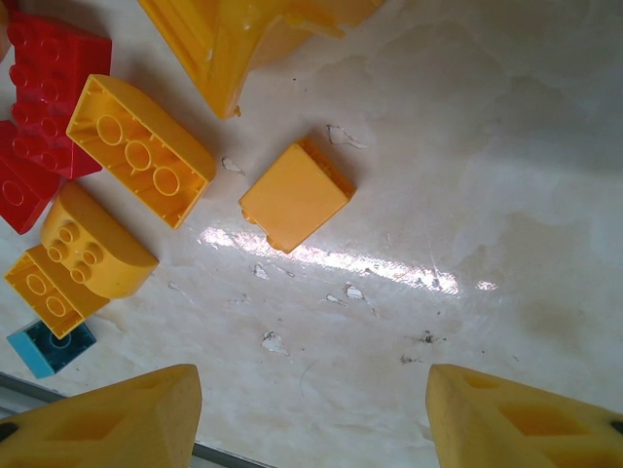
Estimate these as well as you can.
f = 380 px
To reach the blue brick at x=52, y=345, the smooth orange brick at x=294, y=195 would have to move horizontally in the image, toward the left.
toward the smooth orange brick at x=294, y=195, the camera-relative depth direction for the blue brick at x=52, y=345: closer
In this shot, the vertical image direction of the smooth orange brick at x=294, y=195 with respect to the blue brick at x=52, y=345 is up.
